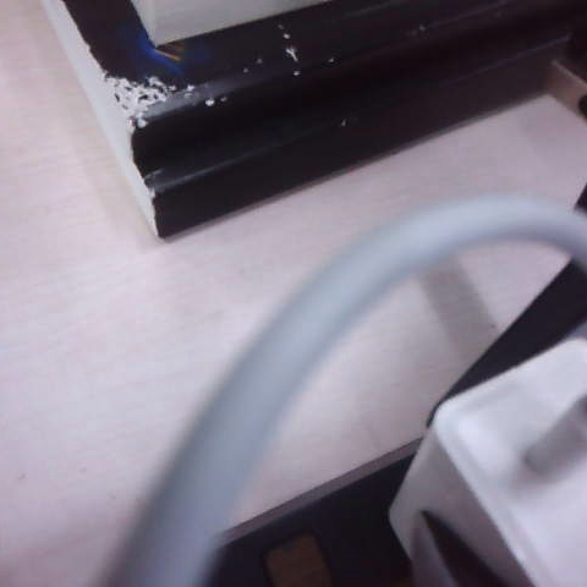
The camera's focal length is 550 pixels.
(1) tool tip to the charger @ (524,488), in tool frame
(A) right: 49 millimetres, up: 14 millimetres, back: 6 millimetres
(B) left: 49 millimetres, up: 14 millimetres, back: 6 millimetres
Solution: A
